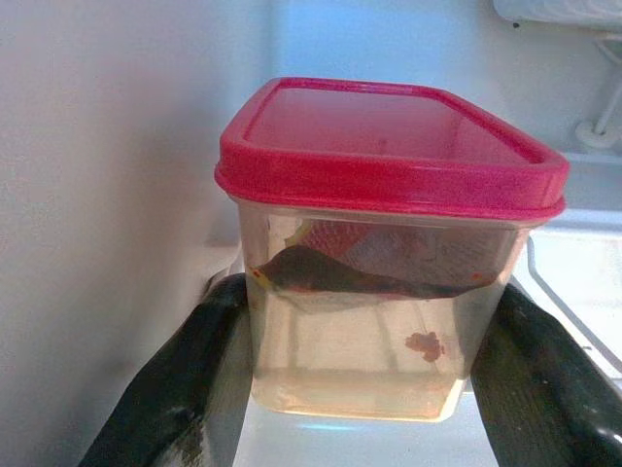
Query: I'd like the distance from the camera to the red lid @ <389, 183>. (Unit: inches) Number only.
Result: 2.3
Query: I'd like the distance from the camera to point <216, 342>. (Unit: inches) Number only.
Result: 2.7
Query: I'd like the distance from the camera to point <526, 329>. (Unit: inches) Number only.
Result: 2.7
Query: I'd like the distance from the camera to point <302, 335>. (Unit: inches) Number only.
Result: 3.2
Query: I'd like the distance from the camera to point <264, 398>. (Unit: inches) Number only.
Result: 3.7
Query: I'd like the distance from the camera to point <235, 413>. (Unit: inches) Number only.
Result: 3.1
